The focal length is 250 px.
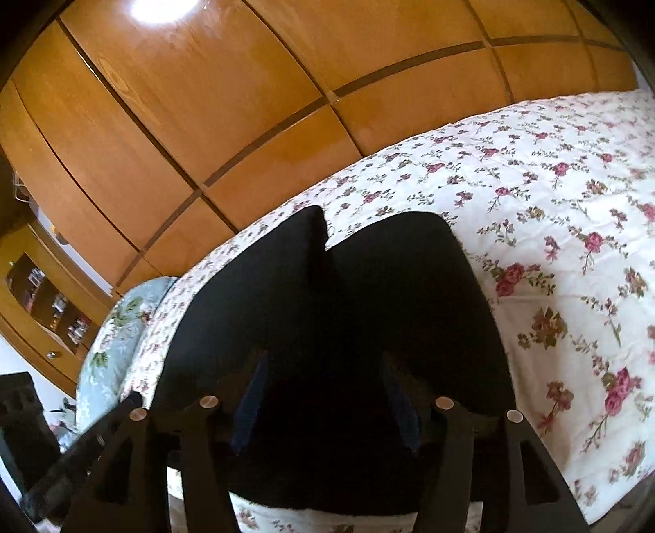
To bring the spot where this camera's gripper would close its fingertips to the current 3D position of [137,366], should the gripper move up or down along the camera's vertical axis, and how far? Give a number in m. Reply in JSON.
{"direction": "down", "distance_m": 0.166}

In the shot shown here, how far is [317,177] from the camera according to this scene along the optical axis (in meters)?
0.523

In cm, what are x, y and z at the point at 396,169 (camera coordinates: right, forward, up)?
(10.8, 34.6, 17.5)

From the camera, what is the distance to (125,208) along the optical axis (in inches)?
22.69

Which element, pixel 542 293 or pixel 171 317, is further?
pixel 171 317

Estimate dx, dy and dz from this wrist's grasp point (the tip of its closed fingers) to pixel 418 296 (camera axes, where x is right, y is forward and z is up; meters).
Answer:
(0.060, 0.029, 0.029)

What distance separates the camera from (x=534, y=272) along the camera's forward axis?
0.135 m

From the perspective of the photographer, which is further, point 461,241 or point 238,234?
point 238,234

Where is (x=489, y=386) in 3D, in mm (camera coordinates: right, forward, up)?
(86, 103, -53)

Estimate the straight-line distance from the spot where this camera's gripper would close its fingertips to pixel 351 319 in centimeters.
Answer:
4.4

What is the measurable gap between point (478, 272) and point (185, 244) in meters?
0.750

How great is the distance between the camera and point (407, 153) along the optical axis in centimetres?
36.5

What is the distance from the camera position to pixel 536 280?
5.17 inches

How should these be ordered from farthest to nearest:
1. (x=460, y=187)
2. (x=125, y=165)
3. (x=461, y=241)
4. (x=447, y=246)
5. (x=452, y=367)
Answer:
(x=125, y=165) → (x=460, y=187) → (x=461, y=241) → (x=447, y=246) → (x=452, y=367)

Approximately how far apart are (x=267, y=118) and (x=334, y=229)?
31.2 centimetres

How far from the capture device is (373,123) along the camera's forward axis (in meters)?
0.426

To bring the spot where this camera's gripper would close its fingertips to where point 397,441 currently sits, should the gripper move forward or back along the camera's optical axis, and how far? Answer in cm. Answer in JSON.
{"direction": "back", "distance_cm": 2.3}

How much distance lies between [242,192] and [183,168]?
6.87 inches

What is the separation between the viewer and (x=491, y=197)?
0.669 feet

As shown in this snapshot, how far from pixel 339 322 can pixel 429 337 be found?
0.200 feet

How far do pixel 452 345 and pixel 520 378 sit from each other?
0.050 meters

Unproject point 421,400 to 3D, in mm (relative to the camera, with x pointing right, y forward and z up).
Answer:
(35, 79, -42)

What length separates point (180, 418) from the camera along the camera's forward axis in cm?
6.6

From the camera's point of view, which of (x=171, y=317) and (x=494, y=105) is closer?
(x=494, y=105)

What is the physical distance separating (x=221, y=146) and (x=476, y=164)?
50.4 cm

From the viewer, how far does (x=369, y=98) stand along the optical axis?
1.274ft

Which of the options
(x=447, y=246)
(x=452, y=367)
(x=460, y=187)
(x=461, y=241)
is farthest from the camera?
(x=460, y=187)
